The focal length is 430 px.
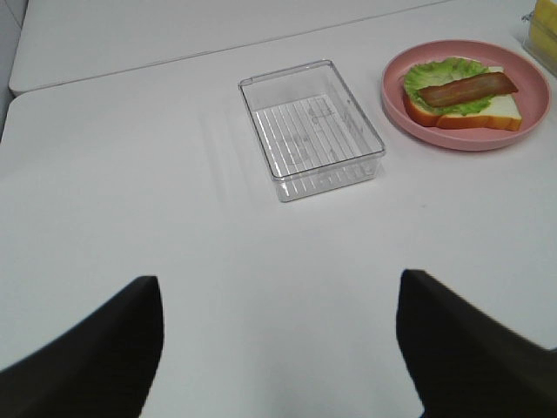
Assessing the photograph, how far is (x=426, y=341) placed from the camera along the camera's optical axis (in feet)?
0.333

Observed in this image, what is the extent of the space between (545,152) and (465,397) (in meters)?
0.529

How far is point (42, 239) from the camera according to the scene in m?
0.494

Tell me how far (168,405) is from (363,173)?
310mm

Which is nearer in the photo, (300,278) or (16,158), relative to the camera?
(300,278)

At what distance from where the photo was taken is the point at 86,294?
17.51 inches

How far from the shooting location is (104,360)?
0.084 m

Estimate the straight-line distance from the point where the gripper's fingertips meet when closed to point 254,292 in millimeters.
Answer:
320

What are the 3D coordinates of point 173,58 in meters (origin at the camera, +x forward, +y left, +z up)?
(0.710, 0.170, 0.216)

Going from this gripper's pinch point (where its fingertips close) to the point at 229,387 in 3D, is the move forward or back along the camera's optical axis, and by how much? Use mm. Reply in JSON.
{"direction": "forward", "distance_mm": 256}

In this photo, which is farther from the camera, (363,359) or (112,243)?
(112,243)

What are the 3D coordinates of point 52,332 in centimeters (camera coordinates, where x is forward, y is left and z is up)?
(42.2, 21.8, -13.8)

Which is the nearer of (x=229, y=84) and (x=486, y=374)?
(x=486, y=374)

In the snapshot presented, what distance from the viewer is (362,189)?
1.663 feet

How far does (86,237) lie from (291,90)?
1.072 feet

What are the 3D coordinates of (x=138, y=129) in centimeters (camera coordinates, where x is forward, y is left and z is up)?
(60.5, 19.4, 8.5)

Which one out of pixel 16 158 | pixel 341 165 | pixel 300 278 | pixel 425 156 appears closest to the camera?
pixel 300 278

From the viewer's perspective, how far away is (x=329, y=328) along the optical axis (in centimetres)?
40.3

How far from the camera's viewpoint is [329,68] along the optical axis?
58.8 centimetres

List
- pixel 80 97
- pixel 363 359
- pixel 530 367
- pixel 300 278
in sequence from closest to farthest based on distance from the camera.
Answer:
pixel 530 367 < pixel 363 359 < pixel 300 278 < pixel 80 97

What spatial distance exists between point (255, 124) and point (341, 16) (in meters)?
0.335

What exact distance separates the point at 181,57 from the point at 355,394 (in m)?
0.567

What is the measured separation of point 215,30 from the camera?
754 millimetres

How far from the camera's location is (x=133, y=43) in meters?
0.745

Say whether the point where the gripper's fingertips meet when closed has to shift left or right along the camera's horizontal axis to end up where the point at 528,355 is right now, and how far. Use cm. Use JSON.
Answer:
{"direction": "right", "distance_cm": 4.4}

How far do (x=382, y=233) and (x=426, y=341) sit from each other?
14.65 inches

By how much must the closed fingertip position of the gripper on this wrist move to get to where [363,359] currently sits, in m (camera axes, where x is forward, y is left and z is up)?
(0.262, -0.077, -0.118)
